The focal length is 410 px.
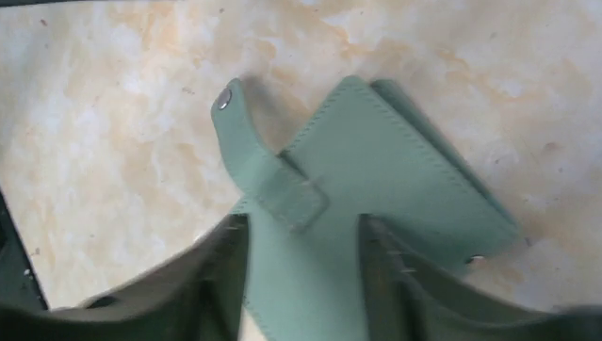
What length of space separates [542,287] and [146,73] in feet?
0.72

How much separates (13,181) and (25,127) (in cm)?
4.6

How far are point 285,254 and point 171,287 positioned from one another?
0.297ft

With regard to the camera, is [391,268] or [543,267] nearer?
[391,268]

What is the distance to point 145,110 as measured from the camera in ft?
0.77

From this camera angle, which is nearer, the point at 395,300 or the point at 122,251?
the point at 395,300

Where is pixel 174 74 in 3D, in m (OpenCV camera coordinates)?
(-0.068, -0.052, 0.222)

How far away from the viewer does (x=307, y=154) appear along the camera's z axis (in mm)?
162

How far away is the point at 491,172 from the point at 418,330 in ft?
0.29

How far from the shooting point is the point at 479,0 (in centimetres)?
13.9

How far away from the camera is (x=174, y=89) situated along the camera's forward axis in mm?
222

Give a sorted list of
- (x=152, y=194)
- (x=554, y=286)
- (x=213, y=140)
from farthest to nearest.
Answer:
1. (x=152, y=194)
2. (x=213, y=140)
3. (x=554, y=286)

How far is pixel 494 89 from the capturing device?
0.449ft

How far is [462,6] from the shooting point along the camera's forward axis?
142 millimetres

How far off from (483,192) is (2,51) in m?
0.38

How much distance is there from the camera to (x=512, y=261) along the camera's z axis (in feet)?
0.44

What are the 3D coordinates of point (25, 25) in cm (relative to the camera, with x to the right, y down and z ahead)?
(-20.8, -11.0, 31.0)

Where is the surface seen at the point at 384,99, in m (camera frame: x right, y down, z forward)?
(0.031, -0.027, 0.151)

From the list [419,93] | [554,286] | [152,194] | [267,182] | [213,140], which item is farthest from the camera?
[152,194]

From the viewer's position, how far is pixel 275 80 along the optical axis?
0.610 feet

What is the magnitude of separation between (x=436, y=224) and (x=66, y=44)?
10.71 inches

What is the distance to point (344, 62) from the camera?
0.17 meters

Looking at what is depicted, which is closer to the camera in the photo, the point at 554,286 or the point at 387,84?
the point at 554,286
